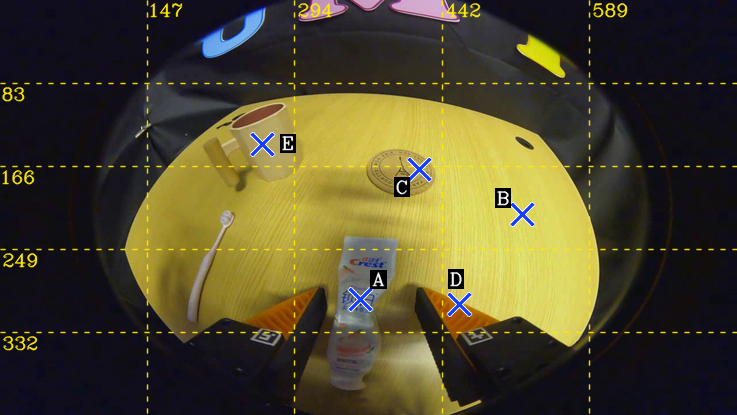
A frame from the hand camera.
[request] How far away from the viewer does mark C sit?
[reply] 24.5 cm
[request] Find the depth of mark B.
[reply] 20.0 cm
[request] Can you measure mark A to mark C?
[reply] 19.9 cm
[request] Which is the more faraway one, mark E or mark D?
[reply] mark E
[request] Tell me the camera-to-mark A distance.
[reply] 14.0 cm
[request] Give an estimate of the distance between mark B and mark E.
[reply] 36.4 cm
